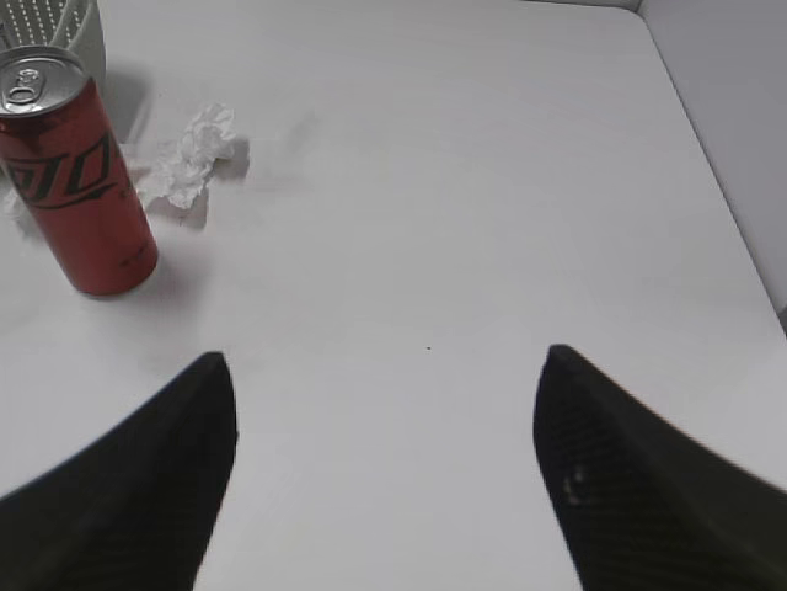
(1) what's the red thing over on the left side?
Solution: It's a red drink can with dark lettering, standing upright.
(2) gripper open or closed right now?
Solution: Open, nothing between the fingers.
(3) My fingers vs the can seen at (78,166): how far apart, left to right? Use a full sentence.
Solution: For the fingers to line up with the can seen at (78,166), the hand should shift 15.0 cm left.
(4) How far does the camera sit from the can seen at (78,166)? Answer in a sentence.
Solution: The distance from the camera to the can seen at (78,166) comes out to 30.0 cm.
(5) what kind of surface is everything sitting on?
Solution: A plain, smooth white or light grey tabletop.
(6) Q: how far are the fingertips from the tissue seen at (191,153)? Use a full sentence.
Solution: The gap from the gripper tips to the tissue seen at (191,153) is around 36.1 cm.
